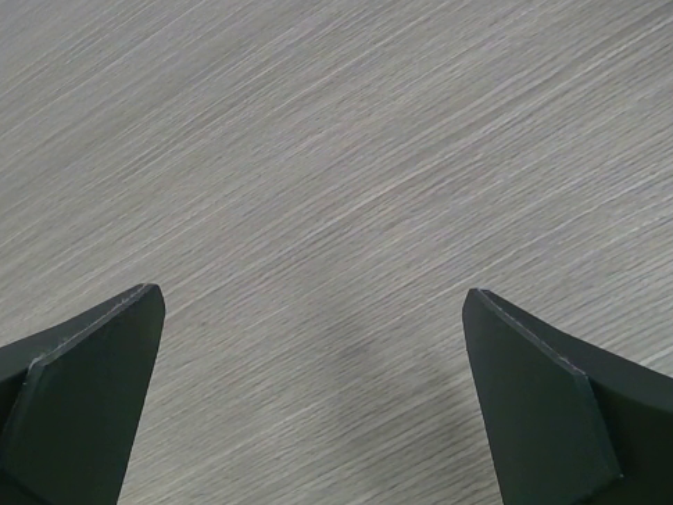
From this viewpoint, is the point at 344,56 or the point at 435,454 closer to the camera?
the point at 435,454

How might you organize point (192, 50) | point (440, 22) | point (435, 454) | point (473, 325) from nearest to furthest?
1. point (473, 325)
2. point (435, 454)
3. point (440, 22)
4. point (192, 50)

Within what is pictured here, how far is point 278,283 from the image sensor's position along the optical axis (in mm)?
293

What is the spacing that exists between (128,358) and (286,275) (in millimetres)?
169

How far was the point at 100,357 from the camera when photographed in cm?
10.9

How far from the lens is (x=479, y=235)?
10.57 inches

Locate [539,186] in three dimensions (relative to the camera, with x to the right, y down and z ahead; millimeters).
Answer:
(99, -32, 268)

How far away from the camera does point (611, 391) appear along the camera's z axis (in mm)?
80

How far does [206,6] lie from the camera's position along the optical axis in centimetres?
38.7

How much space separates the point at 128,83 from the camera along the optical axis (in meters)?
0.384

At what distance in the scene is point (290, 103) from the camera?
0.332 m

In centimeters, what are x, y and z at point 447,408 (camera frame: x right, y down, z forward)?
(5.0, 7.0, 24.6)

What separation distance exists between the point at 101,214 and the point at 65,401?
0.280 m

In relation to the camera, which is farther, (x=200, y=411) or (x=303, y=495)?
(x=200, y=411)

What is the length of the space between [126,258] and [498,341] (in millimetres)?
265

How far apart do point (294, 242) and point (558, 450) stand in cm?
21.7

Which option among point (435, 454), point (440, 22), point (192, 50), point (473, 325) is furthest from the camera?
point (192, 50)

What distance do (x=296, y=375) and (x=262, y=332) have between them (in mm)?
30

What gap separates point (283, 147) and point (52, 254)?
0.560 feet

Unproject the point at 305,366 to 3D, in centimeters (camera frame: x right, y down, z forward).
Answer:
(-1.5, 5.7, 27.3)

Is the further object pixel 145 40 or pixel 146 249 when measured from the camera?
pixel 145 40

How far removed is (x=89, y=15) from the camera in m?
0.428

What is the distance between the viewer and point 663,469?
0.066m
